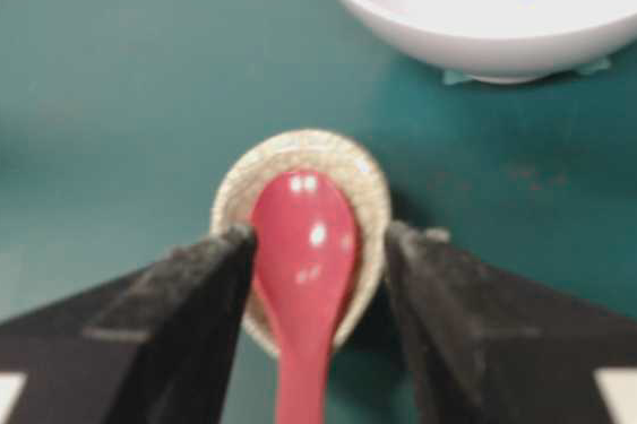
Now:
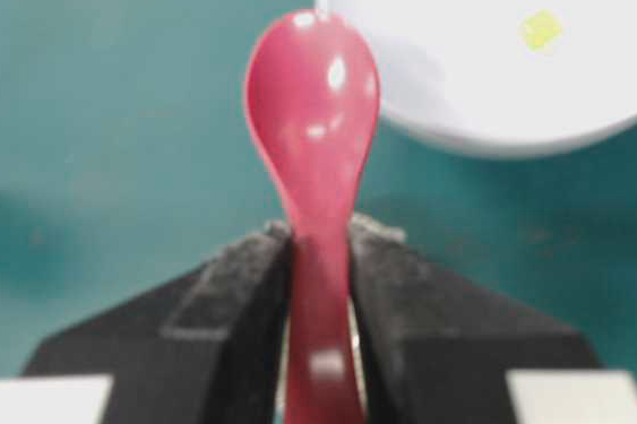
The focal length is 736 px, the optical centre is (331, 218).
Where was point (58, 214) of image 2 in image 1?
[23, 136]
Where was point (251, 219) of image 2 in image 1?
[231, 147]
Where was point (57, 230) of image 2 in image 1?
[20, 150]
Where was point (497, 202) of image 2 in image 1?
[481, 138]
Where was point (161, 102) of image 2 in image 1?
[143, 36]
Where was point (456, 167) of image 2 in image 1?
[441, 104]
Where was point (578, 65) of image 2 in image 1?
[571, 9]
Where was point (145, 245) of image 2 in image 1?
[111, 168]
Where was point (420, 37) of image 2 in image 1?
out of view
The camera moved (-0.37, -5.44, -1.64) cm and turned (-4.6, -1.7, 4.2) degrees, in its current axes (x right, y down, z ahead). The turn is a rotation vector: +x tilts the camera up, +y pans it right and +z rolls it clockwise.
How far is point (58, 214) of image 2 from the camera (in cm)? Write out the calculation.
Same point in image 1: (23, 136)
Lens distortion: small
With the camera's turn undone = (23, 136) rotated by (4.6, 1.7, -4.2) degrees = (38, 99)
Parallax in y = 99 - 214 = -115 px
Pixels from centre = 99 - 218 = -119 px
Depth = (focal length * move down - pixels from centre * move ahead) / parallax = (736 * (-5.44) - (-119) * (-1.64)) / (-115) = (-4003.84 - 195.16) / (-115) = -4199 / (-115) = 36.5 cm
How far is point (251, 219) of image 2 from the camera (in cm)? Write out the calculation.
Same point in image 1: (231, 147)
Lens distortion: small
With the camera's turn undone = (231, 147) rotated by (4.6, 1.7, -4.2) degrees = (245, 94)
Parallax in y = 94 - 219 = -125 px
Pixels from centre = 94 - 218 = -124 px
Depth = (focal length * move down - pixels from centre * move ahead) / parallax = (736 * (-5.44) - (-124) * (-1.64)) / (-125) = (-4003.84 - 203.36) / (-125) = -4207.2 / (-125) = 33.7 cm
